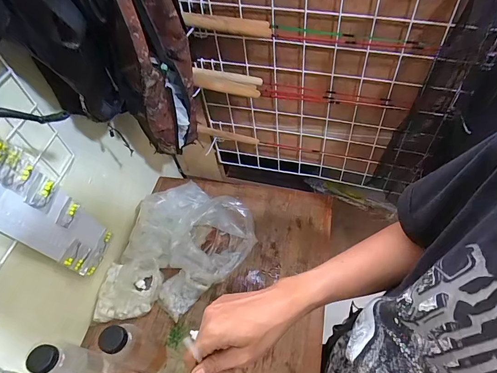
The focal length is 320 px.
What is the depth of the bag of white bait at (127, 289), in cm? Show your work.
Opposite edges: (97, 294), (158, 294)
Real span ≈ 13.4 cm
Apparent span = 158 − 97 = 61 px
Distance from the camera = focal length × real span / apparent span = 320 × 13.4 / 61 = 70.3 cm
